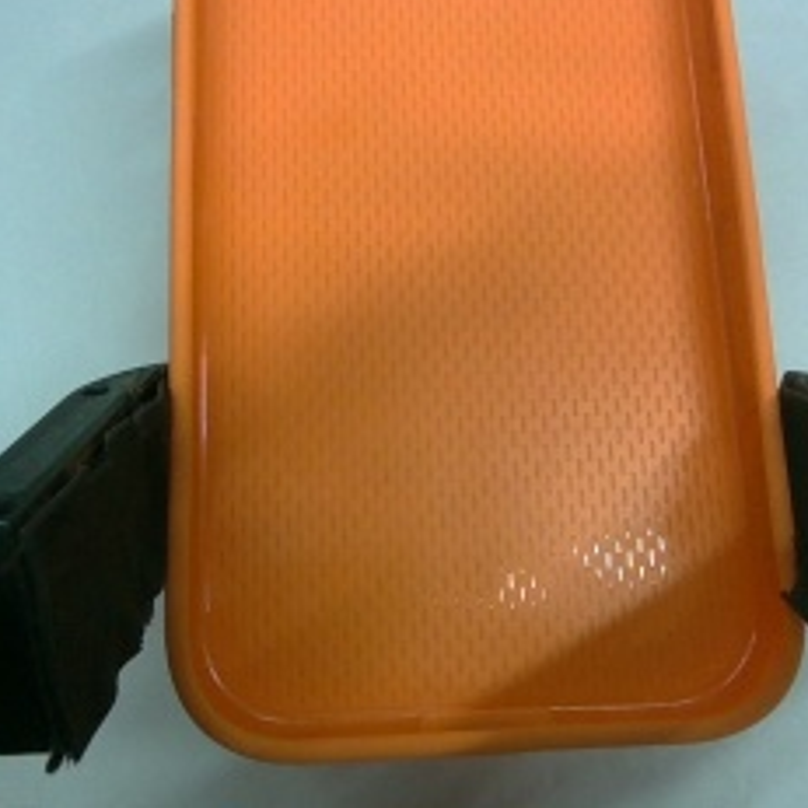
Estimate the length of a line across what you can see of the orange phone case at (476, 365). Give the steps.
Physical size ≈ 7.0 cm
Edges: (173, 365), (771, 365)
Apparent size = 771 - 173 = 598 px
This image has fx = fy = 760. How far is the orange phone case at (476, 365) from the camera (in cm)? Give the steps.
Depth = focal length × physical size / apparent size = 760 × 7.0 / 598 = 8.9 cm
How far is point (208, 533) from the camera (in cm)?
9.0
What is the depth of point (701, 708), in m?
0.085
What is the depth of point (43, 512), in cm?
6.6
